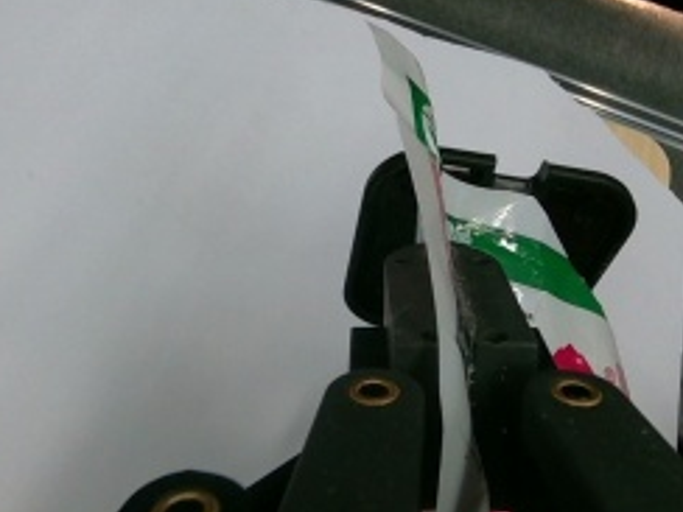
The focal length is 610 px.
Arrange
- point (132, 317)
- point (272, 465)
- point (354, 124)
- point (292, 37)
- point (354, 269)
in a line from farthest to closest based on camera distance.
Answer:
point (292, 37) > point (354, 124) > point (132, 317) > point (272, 465) > point (354, 269)

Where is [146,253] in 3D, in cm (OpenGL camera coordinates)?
(-9.4, 0.1, -30.1)

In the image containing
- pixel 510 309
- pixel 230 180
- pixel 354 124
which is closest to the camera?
pixel 510 309

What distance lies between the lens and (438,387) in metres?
0.08

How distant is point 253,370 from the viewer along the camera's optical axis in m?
0.28

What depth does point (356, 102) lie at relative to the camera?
14.10 inches

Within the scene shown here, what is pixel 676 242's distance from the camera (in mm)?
336

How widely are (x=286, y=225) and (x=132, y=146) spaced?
0.09m

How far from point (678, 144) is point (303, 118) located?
1.25m

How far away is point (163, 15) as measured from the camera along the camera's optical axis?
373 millimetres

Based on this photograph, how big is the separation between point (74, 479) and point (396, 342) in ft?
0.71

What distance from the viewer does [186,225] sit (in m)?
0.31

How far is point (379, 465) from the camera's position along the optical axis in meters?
0.06

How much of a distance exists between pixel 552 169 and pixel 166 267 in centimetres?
20.7

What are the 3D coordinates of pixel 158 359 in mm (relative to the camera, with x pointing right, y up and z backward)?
(-82, -46, -278)

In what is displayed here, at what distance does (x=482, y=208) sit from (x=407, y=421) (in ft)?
0.23

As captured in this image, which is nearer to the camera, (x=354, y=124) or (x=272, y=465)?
(x=272, y=465)

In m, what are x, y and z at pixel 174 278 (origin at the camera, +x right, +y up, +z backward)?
(-0.079, -0.011, -0.296)

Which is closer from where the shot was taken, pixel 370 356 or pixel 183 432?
pixel 370 356

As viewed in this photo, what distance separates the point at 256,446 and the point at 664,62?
1.54m

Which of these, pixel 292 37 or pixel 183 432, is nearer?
pixel 183 432

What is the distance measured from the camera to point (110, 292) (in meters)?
0.29

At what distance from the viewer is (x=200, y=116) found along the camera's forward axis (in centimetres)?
34.2
